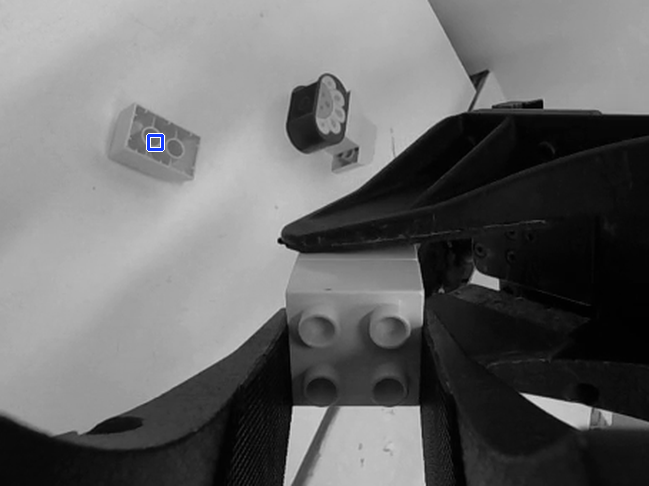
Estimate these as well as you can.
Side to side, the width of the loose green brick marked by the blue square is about 3.6 cm.
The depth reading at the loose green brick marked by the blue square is 34.0 cm.
